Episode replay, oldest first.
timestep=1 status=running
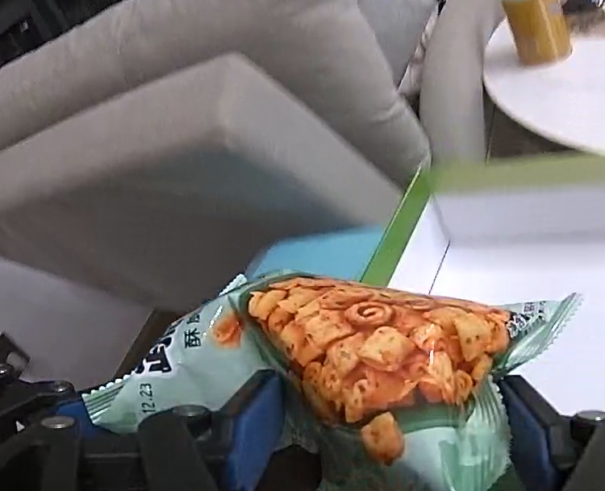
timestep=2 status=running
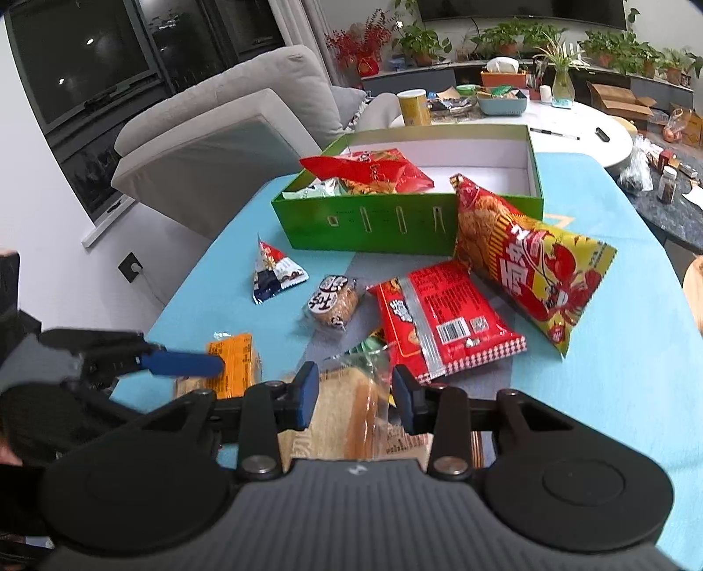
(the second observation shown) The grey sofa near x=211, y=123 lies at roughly 19.5 in from the camera.
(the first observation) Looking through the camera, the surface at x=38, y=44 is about 50.6 in away.
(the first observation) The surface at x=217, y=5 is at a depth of 18.8 in.
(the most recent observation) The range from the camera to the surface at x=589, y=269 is 6.2 in.
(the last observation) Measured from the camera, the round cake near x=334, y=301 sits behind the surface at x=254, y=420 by 7.6 in.
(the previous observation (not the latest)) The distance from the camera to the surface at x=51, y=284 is 46.6 in.
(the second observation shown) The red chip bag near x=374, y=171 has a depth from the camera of 13.0 in.
